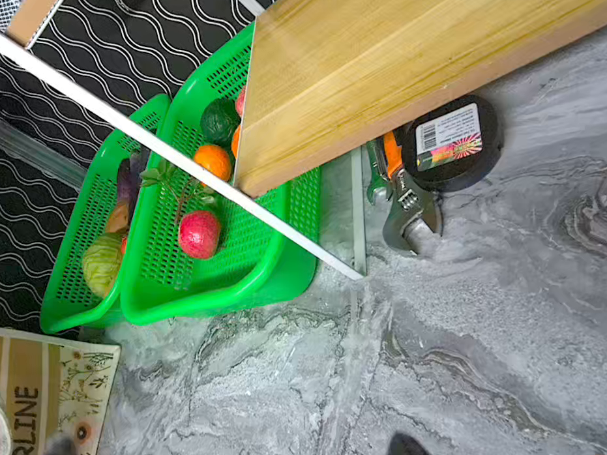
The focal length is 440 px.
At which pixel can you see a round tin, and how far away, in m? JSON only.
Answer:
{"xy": [450, 141], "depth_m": 0.397}

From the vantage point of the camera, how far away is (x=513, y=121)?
1.291 ft

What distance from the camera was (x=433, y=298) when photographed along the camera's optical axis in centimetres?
37.3

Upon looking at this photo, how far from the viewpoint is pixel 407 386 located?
1.173 ft

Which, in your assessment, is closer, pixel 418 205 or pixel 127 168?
pixel 418 205

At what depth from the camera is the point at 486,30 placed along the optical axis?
0.763ft

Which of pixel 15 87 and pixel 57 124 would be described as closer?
pixel 15 87

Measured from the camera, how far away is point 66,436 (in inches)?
21.59

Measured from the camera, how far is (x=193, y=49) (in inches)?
25.58

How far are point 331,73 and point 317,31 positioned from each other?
0.186 feet

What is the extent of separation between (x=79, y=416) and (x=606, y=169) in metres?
0.637

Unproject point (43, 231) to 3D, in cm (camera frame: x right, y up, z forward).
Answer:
(-53.2, -0.7, 82.0)

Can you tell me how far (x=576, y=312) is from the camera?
31.2 cm

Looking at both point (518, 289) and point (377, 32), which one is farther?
point (518, 289)

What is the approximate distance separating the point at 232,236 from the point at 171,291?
104 millimetres

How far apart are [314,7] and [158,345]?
0.450m

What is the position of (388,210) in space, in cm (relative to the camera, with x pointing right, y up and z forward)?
(7.6, 1.6, 43.5)

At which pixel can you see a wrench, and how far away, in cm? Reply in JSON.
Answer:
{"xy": [410, 212], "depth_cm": 40.6}

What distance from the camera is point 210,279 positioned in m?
0.560
